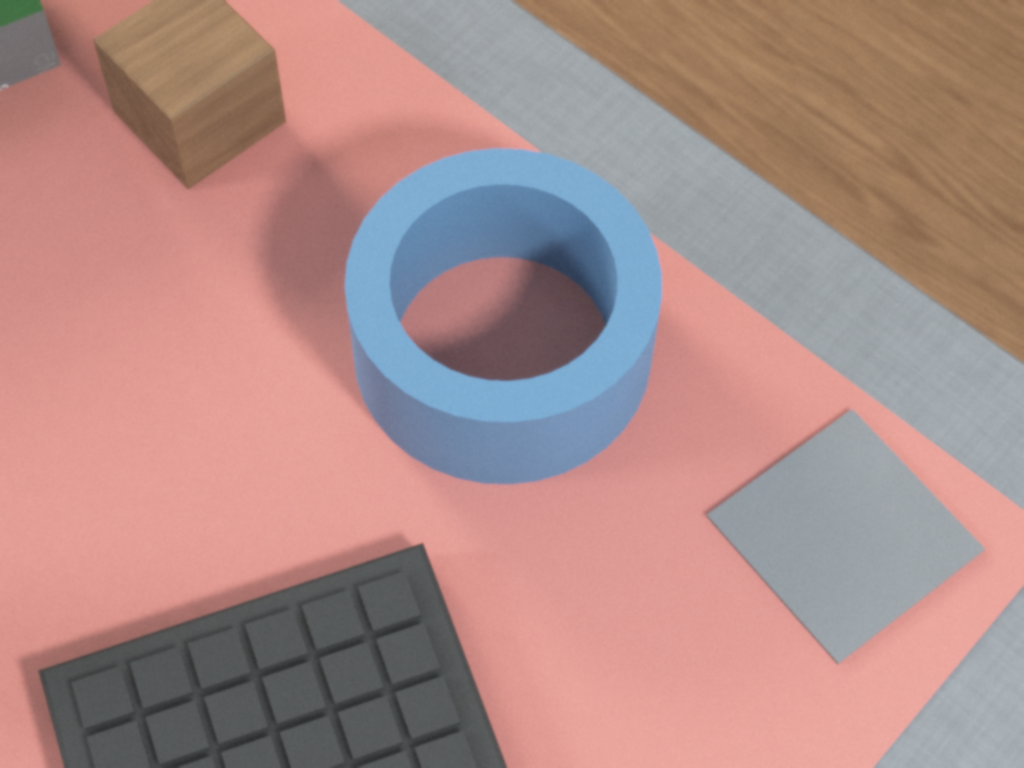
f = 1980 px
- What's the distance between the tile at <845, 535> and the cube at <192, 83>? Answer in mm. A rough figure will do. Reply in plain English.
- Best guess: 276 millimeters.
- Camera distance of the cube at <192, 83>? Answer in mm. A rough figure will do. Reply in plain English.
- 695 millimeters from the camera.
- So how far away from us is the tile at <845, 535> in this picture? Answer in mm. A rough figure will do. Reply in plain English.
- It's roughly 666 millimeters from the lens.
- What depth does the camera see the point at <517, 458> at? Answer in mm. A rough figure will do. Reply in plain English.
- The point at <517, 458> sits about 658 millimeters away.
- What's the depth of the point at <872, 610> in this frame? Answer in mm. A rough figure will do. Reply in plain English.
- The camera is 654 millimeters from the point at <872, 610>.
